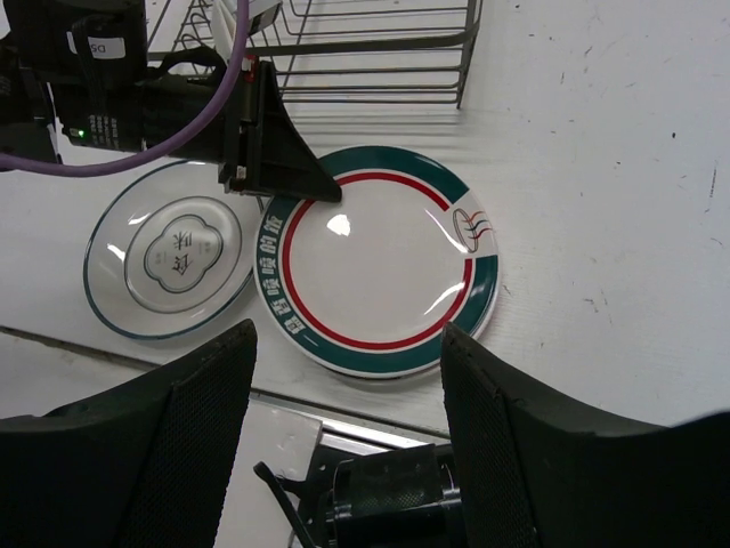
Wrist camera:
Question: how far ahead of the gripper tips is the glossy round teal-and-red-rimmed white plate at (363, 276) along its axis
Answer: Looks like 6.9 inches.

